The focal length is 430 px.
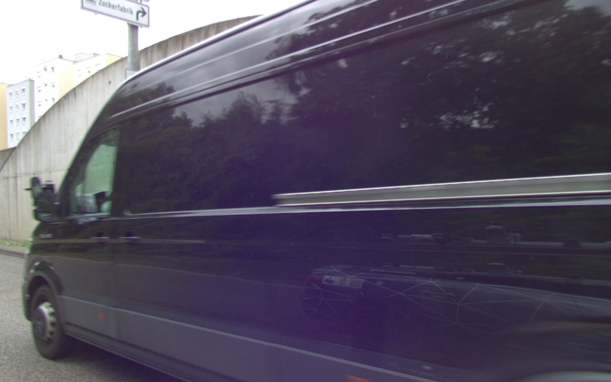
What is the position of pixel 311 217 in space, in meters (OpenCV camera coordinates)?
(0.03, 0.12, 2.03)

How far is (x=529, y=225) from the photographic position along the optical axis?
1.47 meters

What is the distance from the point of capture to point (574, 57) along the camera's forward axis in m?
1.54

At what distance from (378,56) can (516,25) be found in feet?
2.09

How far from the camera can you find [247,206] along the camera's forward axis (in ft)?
7.45

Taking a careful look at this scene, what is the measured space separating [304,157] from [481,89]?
844mm

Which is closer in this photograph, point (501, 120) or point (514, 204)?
point (514, 204)

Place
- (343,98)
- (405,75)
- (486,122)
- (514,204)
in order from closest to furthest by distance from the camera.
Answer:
(514,204), (486,122), (405,75), (343,98)

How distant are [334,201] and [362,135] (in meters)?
0.32

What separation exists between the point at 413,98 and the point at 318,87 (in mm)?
535

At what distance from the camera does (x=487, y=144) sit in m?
1.70

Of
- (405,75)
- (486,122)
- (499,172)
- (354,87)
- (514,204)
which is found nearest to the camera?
(514,204)

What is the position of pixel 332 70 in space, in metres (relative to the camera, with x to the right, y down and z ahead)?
(0.13, -0.57, 2.11)

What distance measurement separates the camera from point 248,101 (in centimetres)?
244

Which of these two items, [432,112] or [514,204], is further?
[432,112]

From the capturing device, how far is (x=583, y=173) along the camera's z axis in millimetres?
1499

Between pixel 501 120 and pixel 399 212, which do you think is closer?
pixel 501 120

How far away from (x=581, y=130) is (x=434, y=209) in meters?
0.56

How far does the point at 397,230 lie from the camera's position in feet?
5.94

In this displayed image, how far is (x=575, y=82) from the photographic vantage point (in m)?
1.52

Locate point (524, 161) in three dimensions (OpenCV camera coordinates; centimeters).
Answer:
(78, -10, 160)

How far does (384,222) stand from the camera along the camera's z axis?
5.95ft

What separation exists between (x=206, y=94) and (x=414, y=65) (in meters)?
1.21
